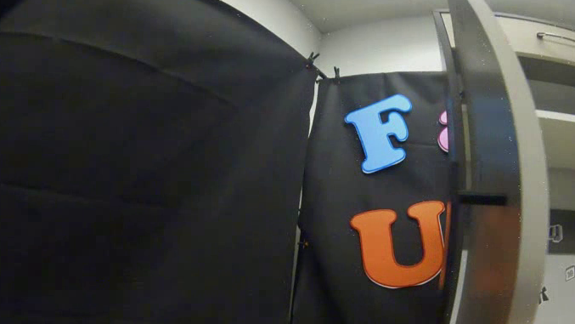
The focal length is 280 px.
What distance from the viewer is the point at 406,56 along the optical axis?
1.739 meters

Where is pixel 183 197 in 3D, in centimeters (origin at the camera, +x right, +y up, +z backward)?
(-27.5, -9.4, -67.1)

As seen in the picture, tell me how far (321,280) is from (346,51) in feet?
6.467

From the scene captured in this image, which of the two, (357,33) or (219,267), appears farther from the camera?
(357,33)

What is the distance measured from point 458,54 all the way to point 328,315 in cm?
99.7

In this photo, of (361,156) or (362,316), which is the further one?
(361,156)

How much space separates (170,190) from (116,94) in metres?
0.313

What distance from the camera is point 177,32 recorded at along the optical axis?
68.3cm

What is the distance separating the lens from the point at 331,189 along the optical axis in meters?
1.028

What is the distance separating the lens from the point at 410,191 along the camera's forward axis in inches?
35.15

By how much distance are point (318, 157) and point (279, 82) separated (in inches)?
15.11

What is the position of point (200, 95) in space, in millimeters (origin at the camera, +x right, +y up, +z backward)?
(-255, 227, -749)

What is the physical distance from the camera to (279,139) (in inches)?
39.14

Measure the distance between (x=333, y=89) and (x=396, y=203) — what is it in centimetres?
68.8

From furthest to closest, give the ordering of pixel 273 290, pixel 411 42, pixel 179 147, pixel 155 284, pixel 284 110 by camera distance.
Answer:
1. pixel 411 42
2. pixel 284 110
3. pixel 273 290
4. pixel 179 147
5. pixel 155 284

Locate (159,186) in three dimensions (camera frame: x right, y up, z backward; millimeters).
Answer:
(-321, -54, -625)

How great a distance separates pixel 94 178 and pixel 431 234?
990 mm

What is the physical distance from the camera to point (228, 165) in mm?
804

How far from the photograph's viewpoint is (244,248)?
0.792 m

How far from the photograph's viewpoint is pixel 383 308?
75.3 centimetres

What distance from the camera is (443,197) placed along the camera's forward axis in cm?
81.8

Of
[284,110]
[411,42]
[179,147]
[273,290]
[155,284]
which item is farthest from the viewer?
[411,42]

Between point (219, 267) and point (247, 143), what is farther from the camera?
point (247, 143)
